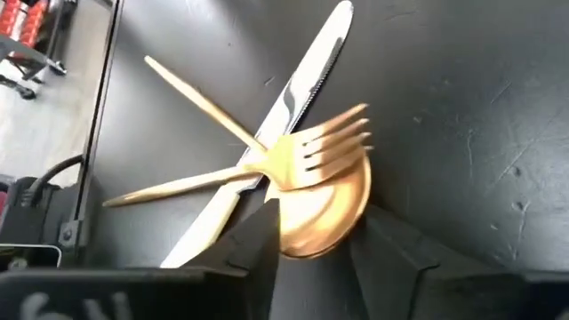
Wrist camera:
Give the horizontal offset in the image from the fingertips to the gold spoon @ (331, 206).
0.1 in right.
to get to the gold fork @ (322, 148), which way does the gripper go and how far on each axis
0.0 in right; 1.0 in up; 0.1 in back.
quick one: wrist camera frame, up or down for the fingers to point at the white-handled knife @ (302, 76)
Up.
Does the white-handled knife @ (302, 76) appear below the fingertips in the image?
No.
